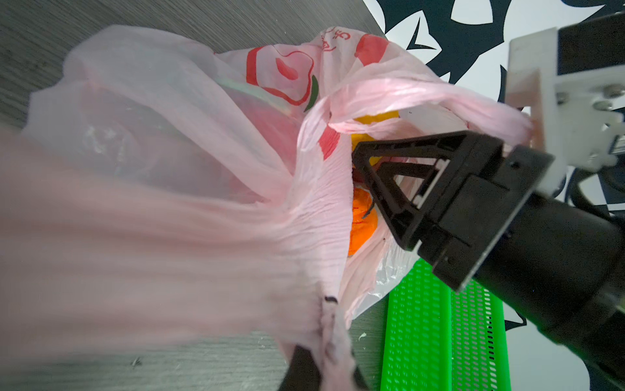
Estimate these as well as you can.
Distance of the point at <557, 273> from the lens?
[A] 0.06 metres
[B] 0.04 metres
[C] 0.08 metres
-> C
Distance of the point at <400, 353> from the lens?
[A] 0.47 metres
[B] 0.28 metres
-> B
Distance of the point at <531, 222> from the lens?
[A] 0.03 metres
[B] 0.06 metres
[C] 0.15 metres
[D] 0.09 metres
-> D
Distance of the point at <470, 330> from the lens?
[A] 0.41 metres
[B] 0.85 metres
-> A
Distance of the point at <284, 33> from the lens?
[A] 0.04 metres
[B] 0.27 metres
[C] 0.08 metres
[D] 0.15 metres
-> B
